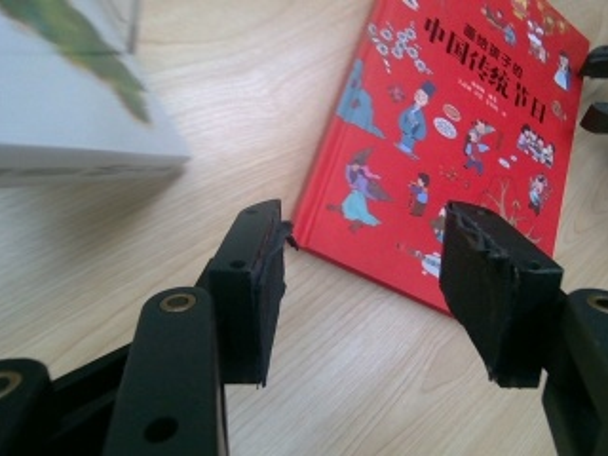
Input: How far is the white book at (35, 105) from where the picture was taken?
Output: 8.7 centimeters
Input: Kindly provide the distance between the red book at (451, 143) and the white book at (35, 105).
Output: 21.0 centimeters
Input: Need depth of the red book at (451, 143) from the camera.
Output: 23.9 centimeters
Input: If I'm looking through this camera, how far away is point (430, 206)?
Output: 22.8 centimeters
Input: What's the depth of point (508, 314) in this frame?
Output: 7.2 centimeters
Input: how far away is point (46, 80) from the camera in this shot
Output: 9.7 centimeters
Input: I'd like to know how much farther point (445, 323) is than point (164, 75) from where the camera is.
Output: 4.6 centimeters
